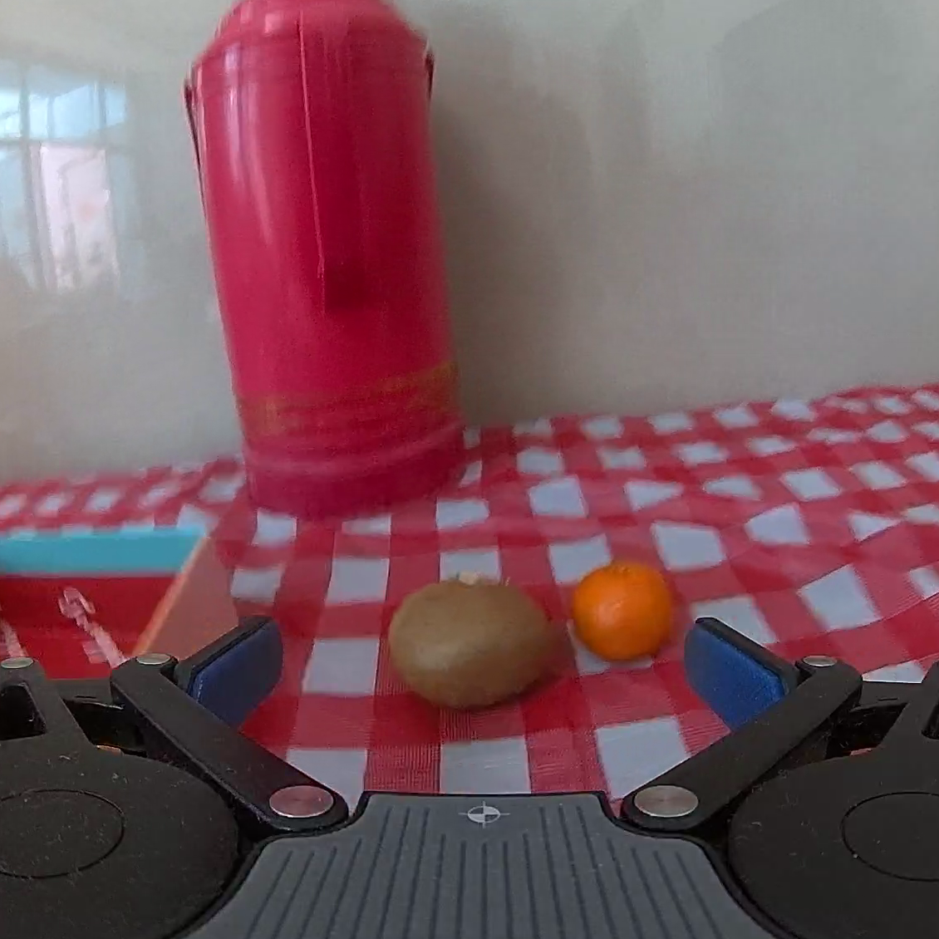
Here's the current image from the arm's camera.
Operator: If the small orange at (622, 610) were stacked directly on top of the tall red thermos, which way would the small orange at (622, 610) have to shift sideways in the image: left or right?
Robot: left
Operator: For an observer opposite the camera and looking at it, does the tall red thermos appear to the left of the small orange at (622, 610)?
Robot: no
